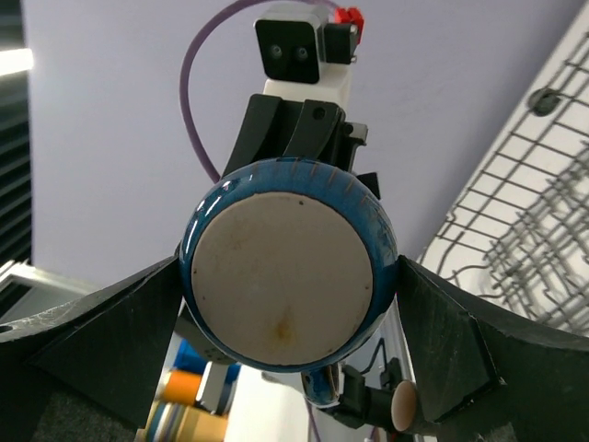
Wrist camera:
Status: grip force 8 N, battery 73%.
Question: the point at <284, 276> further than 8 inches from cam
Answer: no

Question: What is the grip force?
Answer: 8 N

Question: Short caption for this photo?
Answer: Gripper holding a round object near a wire rack

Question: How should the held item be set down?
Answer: Lower it gently, then open the jaws slowly

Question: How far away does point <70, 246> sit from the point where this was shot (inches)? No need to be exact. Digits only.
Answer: 36

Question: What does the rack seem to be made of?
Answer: The rack seems to be made of metal wire.

